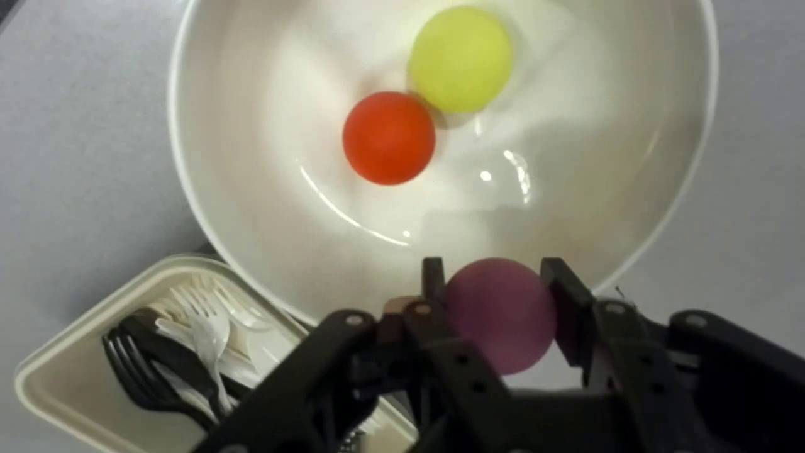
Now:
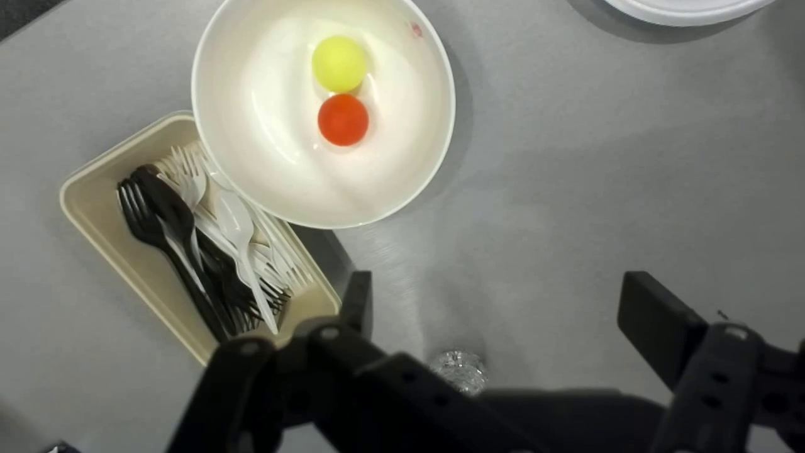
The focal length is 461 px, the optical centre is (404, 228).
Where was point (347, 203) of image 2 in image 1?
hidden
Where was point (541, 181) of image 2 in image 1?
[713, 215]
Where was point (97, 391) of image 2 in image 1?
out of view
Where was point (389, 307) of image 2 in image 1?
hidden
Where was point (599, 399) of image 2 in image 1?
on the gripper
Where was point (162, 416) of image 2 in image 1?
out of view
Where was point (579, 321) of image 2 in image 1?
hidden
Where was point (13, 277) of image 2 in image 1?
[23, 450]
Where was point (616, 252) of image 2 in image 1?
out of view
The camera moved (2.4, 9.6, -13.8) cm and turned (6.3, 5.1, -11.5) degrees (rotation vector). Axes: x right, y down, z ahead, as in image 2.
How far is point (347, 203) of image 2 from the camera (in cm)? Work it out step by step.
Same point in image 1: hidden, so can't triangulate
Depth by eye ≈ 37.5 cm
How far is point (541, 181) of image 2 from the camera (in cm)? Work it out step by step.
Same point in image 1: (713, 215)
Lens distortion: small
With the camera's turn undone = (713, 215) rotated by (-6.3, -5.1, 11.5) degrees = (651, 320)
Parallax in y = 320 − 181 = 139 px
Pixels from centre = 320 − 228 = 92 px
Depth = (focal length × move down − pixels from centre × move ahead) / parallax = (461 × 9.6 − 92 × (-13.8)) / 139 = (4425.6 − (-1269.6)) / 139 = 5695.2 / 139 = 41.0 cm
